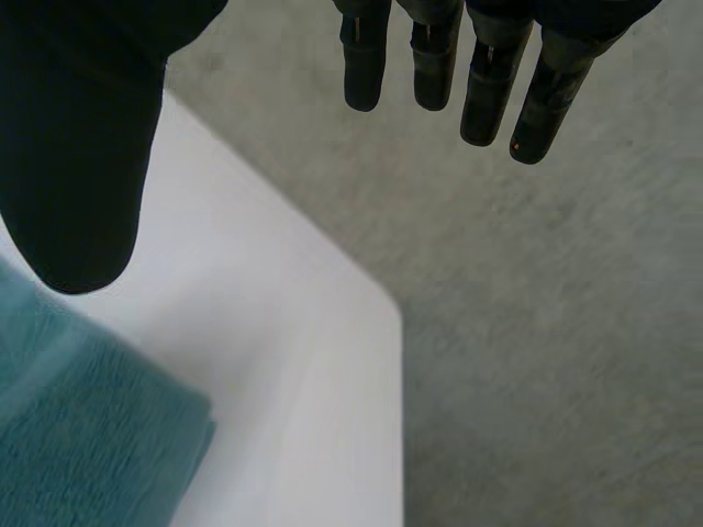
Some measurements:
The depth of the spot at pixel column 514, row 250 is 0.644 metres.
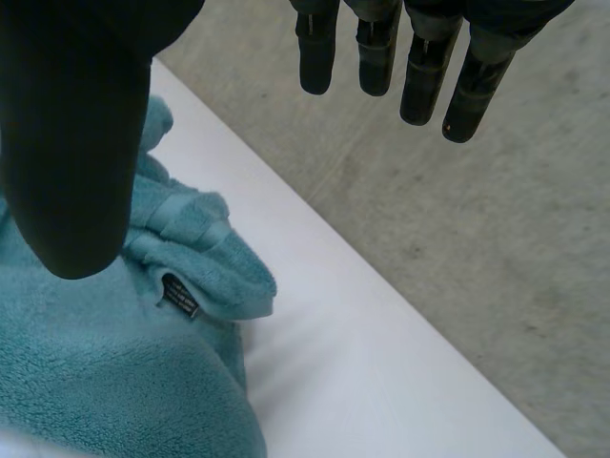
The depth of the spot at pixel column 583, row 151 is 0.503 metres.
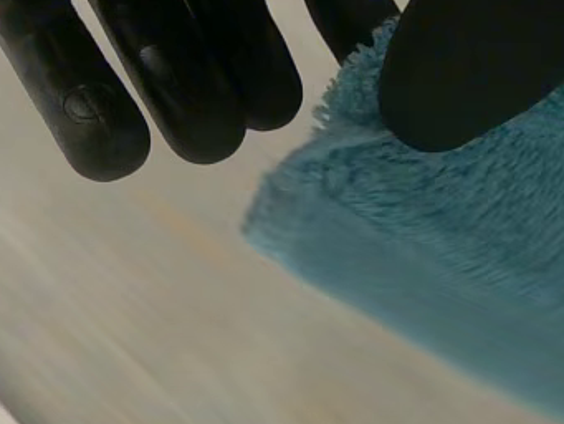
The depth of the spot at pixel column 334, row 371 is 0.527 metres.
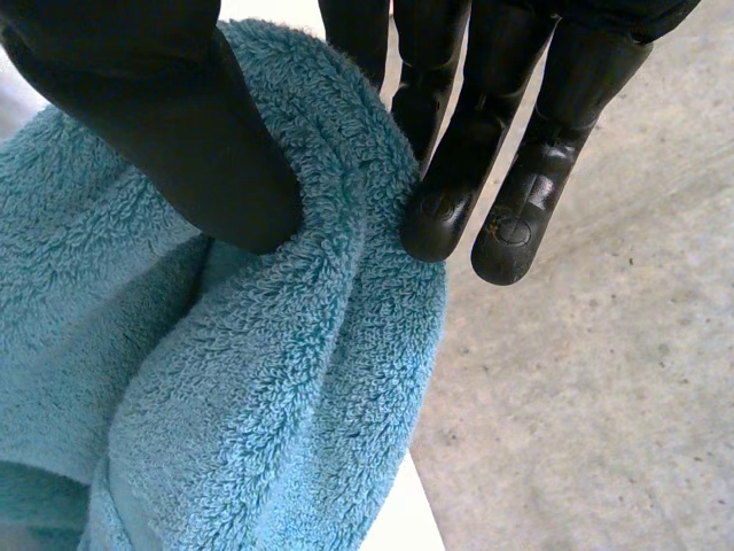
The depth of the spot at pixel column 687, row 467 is 0.570 metres.
